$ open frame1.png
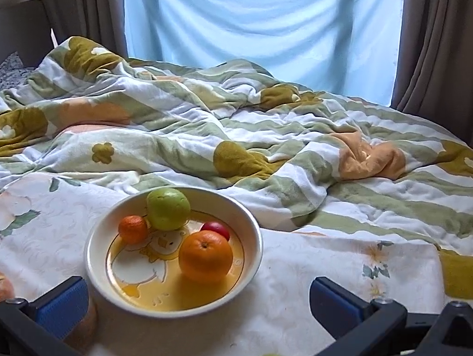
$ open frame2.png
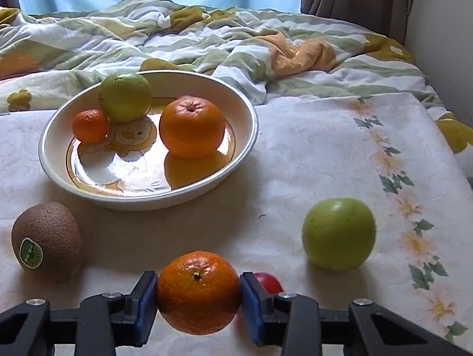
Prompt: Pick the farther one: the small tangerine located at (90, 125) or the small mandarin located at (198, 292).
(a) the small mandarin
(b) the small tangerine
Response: (b)

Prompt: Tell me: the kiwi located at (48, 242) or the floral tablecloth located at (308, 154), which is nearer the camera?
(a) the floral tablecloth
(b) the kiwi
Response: (b)

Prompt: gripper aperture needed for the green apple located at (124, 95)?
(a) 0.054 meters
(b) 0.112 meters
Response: (a)

